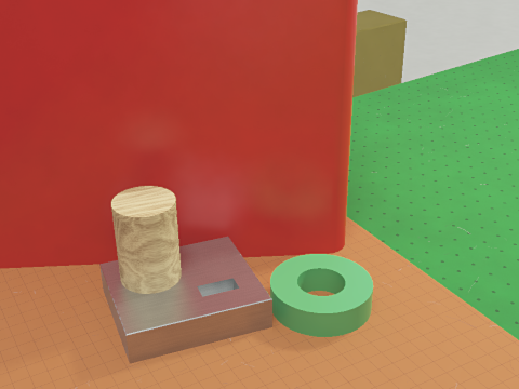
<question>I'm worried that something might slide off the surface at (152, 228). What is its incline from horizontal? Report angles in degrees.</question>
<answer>about 90 degrees</answer>
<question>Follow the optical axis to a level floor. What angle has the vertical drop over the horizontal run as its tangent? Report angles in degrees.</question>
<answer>about 29 degrees</answer>
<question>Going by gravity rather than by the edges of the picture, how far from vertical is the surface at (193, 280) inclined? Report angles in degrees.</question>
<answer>about 90 degrees</answer>
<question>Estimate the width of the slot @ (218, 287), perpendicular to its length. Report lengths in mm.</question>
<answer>about 12mm</answer>
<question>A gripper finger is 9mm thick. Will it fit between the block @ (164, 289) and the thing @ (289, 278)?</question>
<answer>nope</answer>
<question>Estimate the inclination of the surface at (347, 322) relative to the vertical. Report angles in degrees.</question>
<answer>about 0 degrees</answer>
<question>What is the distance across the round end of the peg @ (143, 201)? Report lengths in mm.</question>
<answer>about 41mm</answer>
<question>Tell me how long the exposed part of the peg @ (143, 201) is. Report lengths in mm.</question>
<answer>about 58mm</answer>
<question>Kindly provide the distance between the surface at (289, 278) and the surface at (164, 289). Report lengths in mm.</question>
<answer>about 84mm</answer>
